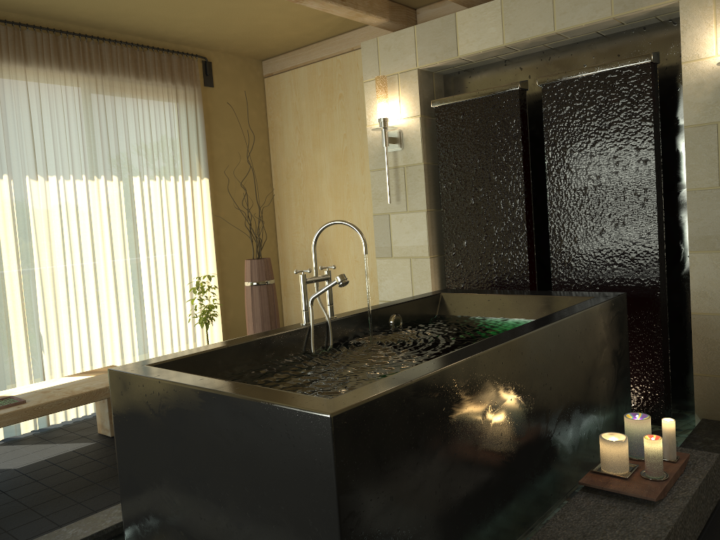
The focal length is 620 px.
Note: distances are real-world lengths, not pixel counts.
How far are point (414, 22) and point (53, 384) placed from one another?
3.29 m

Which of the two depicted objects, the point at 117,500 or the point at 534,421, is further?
the point at 117,500

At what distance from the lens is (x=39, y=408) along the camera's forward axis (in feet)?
10.2

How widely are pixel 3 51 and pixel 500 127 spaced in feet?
10.1

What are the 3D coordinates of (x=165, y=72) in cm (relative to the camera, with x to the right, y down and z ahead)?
(-147, -142, 471)

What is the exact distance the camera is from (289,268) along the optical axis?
18.1ft

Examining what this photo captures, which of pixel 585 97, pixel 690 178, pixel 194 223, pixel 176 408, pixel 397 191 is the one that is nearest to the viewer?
pixel 176 408

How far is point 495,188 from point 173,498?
102 inches

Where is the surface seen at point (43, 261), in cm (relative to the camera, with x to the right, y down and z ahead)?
(-203, 1, 401)

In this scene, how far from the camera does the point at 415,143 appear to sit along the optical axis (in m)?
4.12

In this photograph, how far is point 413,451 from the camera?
1.71m

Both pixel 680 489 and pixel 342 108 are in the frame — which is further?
pixel 342 108

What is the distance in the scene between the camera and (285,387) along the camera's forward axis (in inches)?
85.7

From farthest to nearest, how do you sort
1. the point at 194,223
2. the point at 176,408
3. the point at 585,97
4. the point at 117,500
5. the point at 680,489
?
the point at 194,223, the point at 585,97, the point at 117,500, the point at 680,489, the point at 176,408

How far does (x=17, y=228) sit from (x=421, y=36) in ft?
9.28

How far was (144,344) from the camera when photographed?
14.9 ft

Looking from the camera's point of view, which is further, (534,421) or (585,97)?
(585,97)

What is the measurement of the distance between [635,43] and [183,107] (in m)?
3.20

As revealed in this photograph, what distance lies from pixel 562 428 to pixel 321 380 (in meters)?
1.00

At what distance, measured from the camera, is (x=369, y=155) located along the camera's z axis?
438 cm

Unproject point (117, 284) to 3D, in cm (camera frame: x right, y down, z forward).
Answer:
(-170, 17, 438)

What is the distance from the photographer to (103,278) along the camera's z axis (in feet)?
14.2

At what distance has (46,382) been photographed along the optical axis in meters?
3.60
